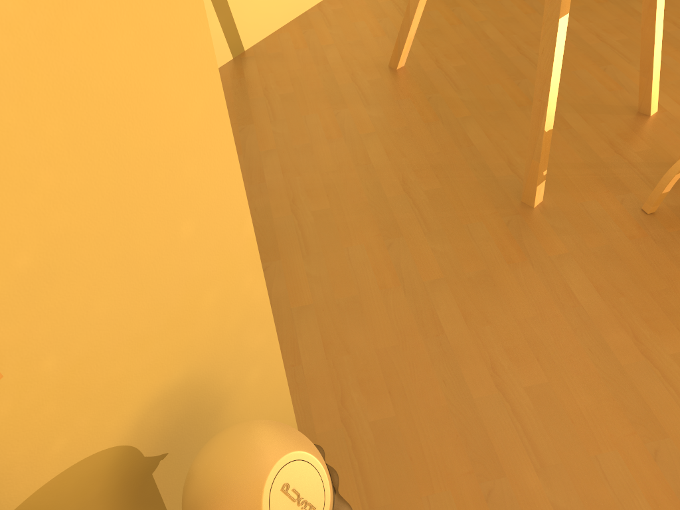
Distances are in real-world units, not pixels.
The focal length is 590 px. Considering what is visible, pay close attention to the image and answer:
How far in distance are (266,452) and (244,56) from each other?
7.80ft

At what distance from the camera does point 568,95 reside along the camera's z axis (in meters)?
2.38

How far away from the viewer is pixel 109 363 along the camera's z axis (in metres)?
0.77

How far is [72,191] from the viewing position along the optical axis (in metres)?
0.63

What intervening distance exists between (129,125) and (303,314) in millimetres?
1043

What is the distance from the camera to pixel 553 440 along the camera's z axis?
1341 millimetres

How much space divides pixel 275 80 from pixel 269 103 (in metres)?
0.20

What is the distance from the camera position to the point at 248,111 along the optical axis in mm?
2441

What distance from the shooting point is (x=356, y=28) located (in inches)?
116

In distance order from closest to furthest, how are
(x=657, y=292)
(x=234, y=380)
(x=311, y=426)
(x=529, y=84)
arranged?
(x=234, y=380) → (x=311, y=426) → (x=657, y=292) → (x=529, y=84)

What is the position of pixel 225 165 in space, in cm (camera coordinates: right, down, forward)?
(-16, -13, 83)

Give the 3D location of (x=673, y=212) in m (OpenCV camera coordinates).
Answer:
(1.05, -0.13, 1.85)

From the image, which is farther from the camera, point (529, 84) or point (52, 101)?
point (529, 84)

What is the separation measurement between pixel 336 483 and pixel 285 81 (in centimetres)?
205

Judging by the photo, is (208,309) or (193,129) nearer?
(193,129)

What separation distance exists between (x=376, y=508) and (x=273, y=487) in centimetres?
56

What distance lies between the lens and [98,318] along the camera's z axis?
73 cm

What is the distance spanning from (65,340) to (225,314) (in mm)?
300

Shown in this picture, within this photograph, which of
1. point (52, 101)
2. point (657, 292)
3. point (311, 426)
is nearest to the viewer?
point (52, 101)

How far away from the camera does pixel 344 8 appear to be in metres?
3.13

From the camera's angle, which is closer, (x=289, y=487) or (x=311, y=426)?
(x=289, y=487)

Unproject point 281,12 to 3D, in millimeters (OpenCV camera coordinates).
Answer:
(-296, -1224, 2971)

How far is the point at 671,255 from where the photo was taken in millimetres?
1725
